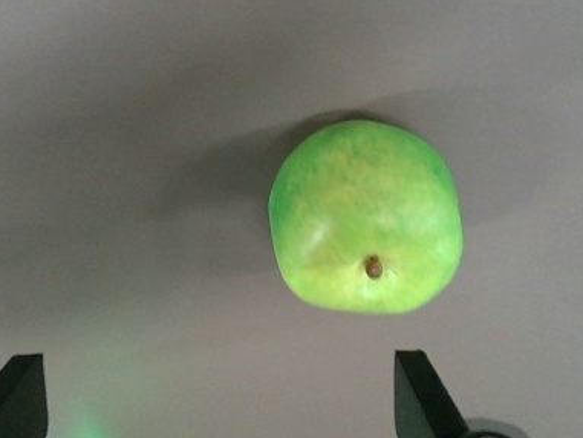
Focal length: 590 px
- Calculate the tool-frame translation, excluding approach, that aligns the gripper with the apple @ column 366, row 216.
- 5.1 cm right, 2.7 cm up
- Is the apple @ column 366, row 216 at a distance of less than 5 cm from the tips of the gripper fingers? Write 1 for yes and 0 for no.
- 0
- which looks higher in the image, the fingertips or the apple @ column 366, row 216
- the apple @ column 366, row 216
